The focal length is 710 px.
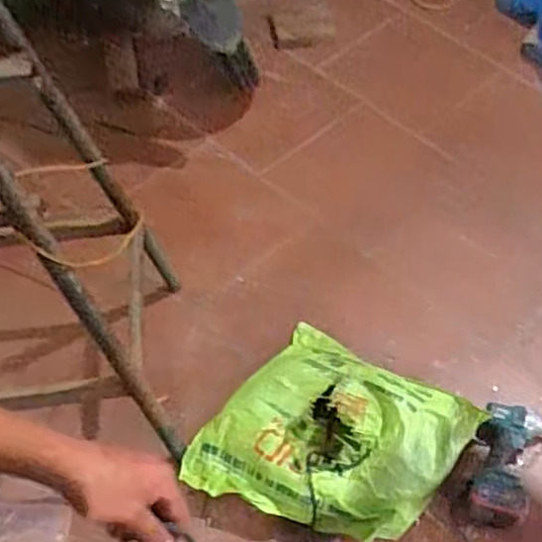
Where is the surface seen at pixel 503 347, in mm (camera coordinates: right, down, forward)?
(525, 172, 1537)

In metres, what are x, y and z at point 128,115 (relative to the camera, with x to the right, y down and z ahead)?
(-0.349, -0.382, 1.981)

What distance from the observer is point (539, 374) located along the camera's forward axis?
1497 millimetres

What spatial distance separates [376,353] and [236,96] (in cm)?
66.6

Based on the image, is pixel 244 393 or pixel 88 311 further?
pixel 244 393

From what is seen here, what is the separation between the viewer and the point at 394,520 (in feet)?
4.123

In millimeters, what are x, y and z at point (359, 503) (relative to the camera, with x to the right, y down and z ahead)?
(159, 424, 1238)

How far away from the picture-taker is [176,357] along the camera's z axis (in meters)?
1.578

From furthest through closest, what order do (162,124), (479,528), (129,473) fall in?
(162,124) > (479,528) > (129,473)

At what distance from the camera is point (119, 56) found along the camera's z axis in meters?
2.003

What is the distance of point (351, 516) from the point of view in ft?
4.066

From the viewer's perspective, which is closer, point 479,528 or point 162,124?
point 479,528

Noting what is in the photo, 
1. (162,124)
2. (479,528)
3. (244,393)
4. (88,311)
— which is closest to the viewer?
(88,311)

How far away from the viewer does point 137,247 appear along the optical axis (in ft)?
4.875

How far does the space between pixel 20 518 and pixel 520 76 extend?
1.678 meters

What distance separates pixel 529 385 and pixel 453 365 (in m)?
0.175

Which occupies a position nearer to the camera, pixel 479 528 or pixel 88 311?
pixel 88 311

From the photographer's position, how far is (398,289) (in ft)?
5.357

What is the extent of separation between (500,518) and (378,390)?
0.344m

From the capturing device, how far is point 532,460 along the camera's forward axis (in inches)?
54.13

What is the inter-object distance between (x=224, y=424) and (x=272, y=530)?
0.732 ft

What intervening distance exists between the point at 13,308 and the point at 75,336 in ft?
0.440

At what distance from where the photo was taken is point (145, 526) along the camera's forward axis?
0.602m
